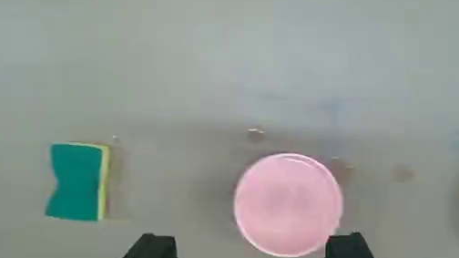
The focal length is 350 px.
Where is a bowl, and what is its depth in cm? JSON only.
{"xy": [287, 203], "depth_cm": 47.7}
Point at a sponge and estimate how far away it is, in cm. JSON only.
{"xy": [78, 180], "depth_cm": 47.3}
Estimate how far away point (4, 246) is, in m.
0.506
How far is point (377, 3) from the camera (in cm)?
47.0
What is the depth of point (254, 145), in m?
0.490
